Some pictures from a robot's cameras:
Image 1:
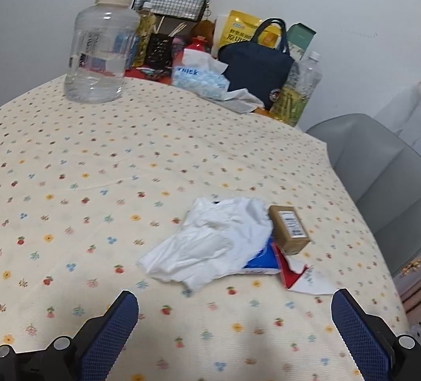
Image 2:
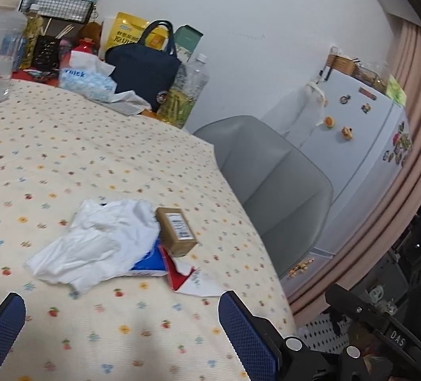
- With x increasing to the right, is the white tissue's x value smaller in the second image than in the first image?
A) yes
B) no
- A)
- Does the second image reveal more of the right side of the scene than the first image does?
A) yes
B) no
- A)
